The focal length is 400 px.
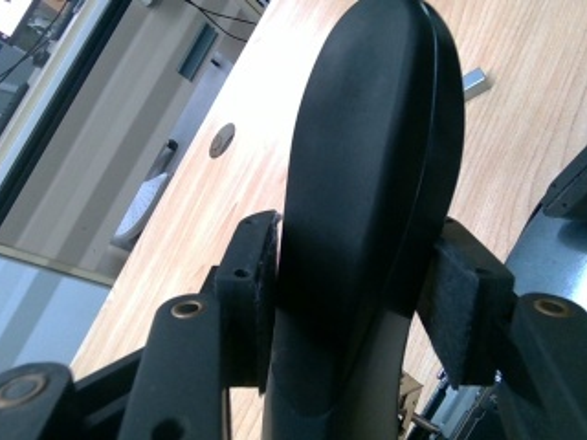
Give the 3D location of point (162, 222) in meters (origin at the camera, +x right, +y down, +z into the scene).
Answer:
(-0.167, 0.003, 0.512)

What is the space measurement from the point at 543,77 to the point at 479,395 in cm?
18.5

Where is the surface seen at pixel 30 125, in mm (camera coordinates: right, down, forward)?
(-672, -242, 1022)

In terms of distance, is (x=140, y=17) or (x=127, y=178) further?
(x=127, y=178)

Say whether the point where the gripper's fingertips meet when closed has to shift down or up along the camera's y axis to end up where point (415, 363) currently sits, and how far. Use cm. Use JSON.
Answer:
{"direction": "down", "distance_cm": 7.2}

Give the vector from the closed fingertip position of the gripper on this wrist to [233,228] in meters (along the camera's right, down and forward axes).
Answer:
(-0.071, 0.002, 0.280)

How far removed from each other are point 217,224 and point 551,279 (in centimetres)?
31.2

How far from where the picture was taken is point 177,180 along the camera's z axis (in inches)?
20.93

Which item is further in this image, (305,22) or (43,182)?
(43,182)

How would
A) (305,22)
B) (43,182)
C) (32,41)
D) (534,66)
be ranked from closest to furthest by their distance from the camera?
(534,66) → (305,22) → (43,182) → (32,41)

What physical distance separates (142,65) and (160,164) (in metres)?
0.781

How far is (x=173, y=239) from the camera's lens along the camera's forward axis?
1.546ft

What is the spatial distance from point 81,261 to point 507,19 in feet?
4.773

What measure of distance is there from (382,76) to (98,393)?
67 millimetres

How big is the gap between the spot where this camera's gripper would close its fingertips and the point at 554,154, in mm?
161

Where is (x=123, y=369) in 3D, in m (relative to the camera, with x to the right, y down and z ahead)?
(-0.027, 0.024, 0.064)

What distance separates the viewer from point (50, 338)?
1.336 m

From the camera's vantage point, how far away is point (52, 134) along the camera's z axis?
0.967 m

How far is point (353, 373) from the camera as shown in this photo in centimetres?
7.0

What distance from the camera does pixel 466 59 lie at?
0.893 ft

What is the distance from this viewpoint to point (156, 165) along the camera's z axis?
2076 millimetres

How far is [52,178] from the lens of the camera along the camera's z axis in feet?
4.173

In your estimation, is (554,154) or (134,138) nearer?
(554,154)

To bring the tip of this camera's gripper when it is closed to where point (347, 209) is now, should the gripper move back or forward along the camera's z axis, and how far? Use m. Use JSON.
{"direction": "back", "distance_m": 0.044}

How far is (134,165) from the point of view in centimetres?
142.9

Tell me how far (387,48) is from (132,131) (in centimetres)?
147.6

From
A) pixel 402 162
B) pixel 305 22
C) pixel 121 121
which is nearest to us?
pixel 402 162
